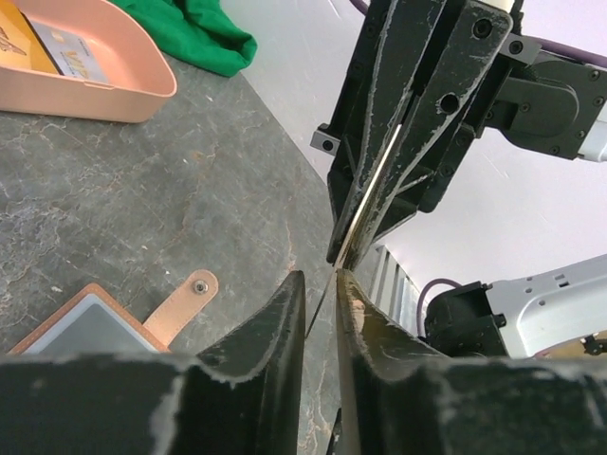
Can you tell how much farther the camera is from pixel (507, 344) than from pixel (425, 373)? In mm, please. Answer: approximately 318 mm
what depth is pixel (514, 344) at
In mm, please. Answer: approximately 350 mm
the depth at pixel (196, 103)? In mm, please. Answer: approximately 474 mm
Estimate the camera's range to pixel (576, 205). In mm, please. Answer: approximately 612 mm
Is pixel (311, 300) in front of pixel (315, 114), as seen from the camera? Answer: yes
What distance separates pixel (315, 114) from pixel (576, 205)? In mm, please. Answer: approximately 433 mm
